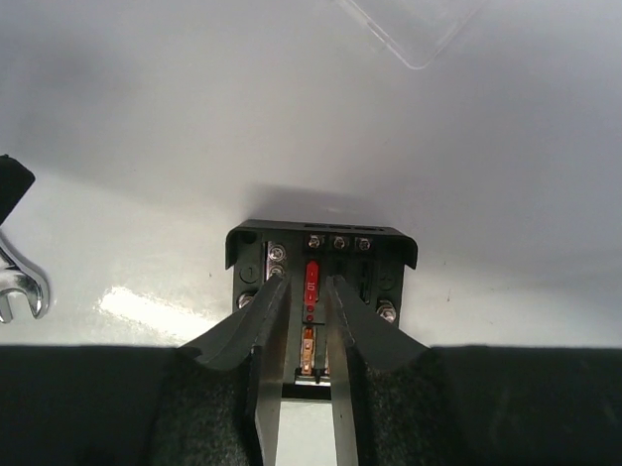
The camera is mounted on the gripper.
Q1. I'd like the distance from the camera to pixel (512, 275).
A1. Measured from the camera, pixel (512, 275) is 21.0 centimetres away.

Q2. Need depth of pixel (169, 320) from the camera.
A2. From the lens, pixel (169, 320) is about 21.5 centimetres away.

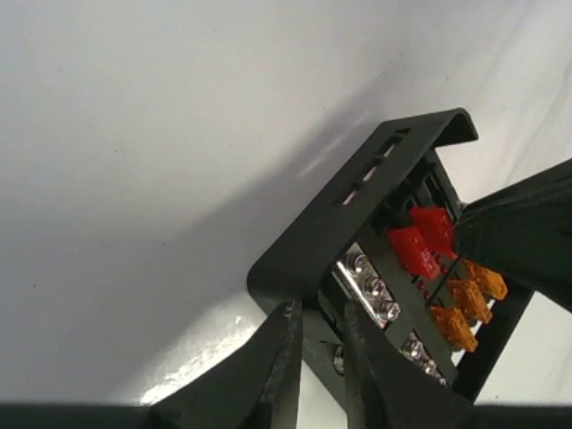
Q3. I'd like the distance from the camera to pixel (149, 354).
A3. Measured from the camera, pixel (149, 354) is 14.8 centimetres away.

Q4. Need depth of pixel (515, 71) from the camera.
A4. From the lens, pixel (515, 71) is about 25.8 centimetres away.

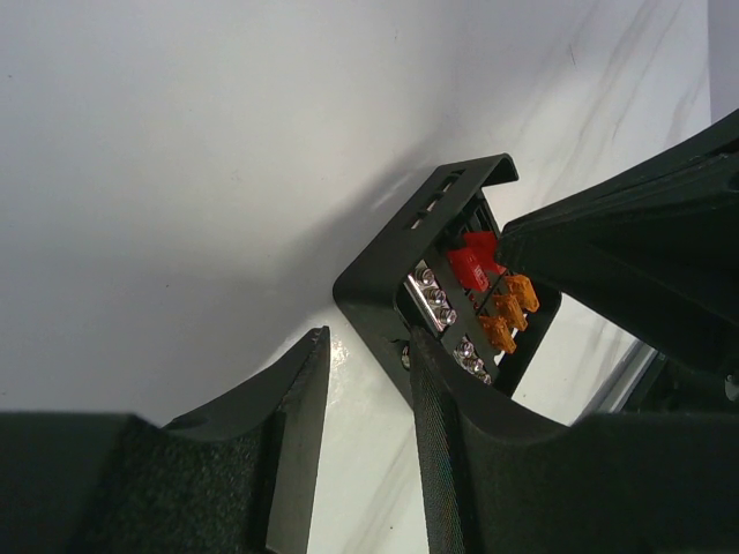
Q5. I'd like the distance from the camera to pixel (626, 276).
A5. Measured from the camera, pixel (626, 276) is 14.7 centimetres away.

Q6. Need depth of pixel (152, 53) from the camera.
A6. From the lens, pixel (152, 53) is about 12.3 centimetres away.

